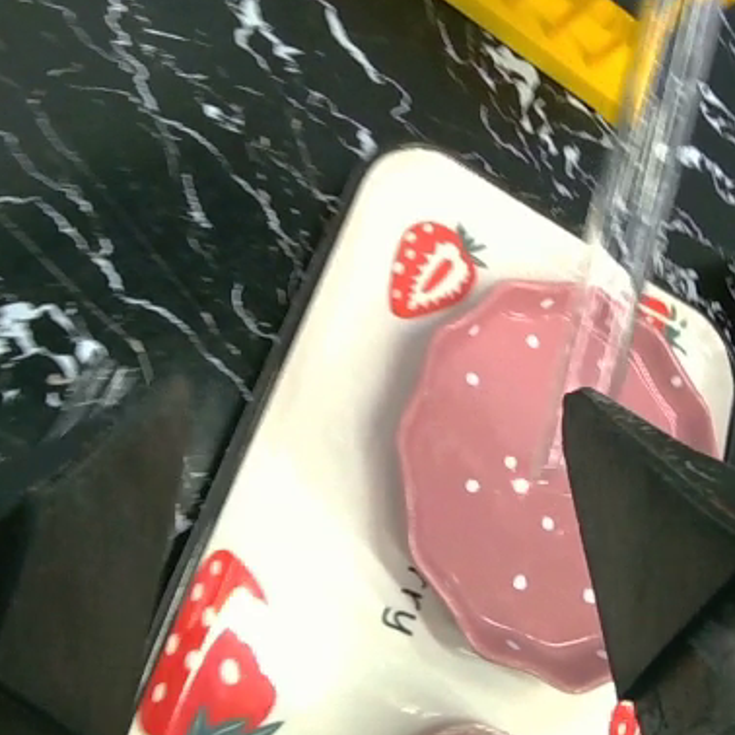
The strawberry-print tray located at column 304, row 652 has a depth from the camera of 12.4 in.
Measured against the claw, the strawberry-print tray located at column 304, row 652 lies left.
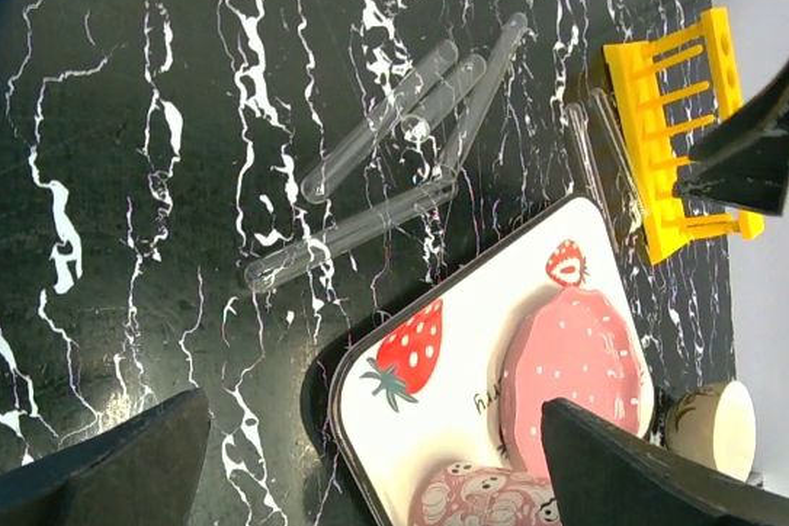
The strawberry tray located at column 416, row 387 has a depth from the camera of 15.6 in.
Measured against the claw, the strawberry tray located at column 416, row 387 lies right.
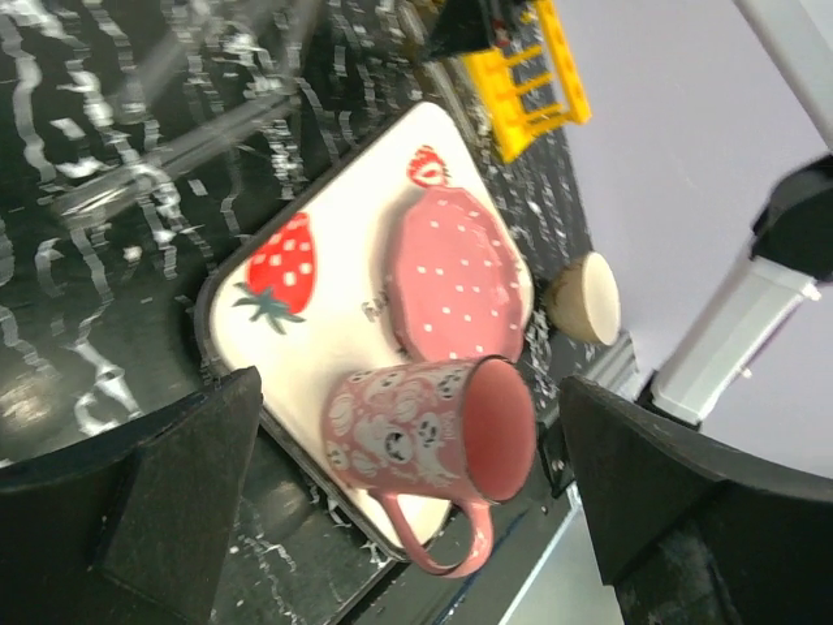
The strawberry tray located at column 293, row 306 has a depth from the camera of 13.5 in.
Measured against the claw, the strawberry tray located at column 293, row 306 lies left.
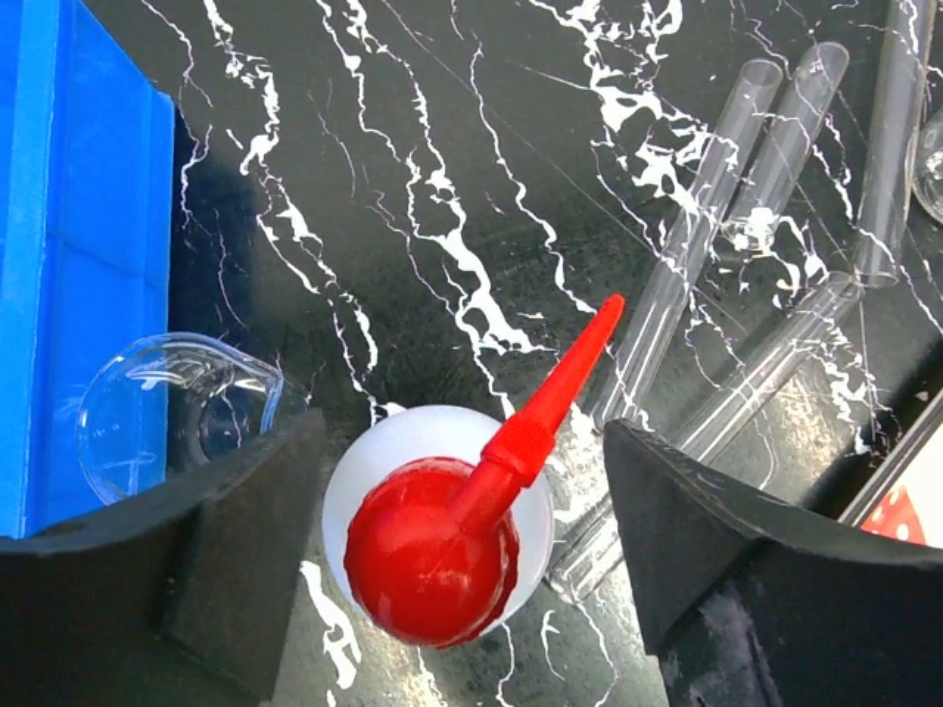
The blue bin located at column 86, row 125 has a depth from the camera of 7.1 in.
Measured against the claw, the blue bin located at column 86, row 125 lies left.
